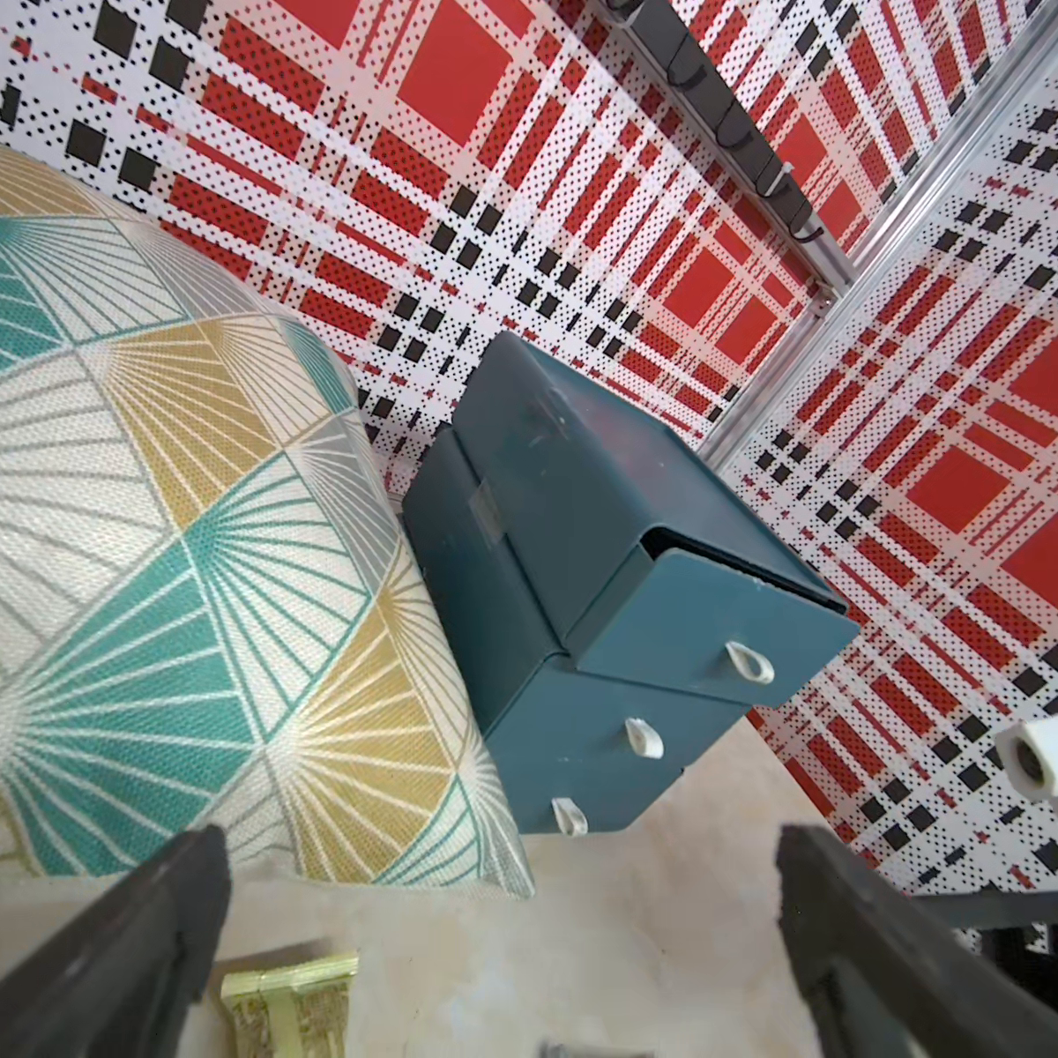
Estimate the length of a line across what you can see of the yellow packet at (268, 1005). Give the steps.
True size ≈ 4.7 cm
Edges: (225, 1005), (347, 1005)
Size in pixels = 347 - 225 = 122 px
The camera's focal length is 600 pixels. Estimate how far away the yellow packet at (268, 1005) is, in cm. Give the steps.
Depth = focal length × true size / size in pixels = 600 × 4.7 / 122 = 23.1 cm
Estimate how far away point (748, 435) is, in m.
0.852
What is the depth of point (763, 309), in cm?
76.2
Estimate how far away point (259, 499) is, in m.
0.235
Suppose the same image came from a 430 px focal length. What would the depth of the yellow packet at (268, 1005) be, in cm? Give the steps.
Depth = focal length × true size / size in pixels = 430 × 4.7 / 122 = 16.6 cm
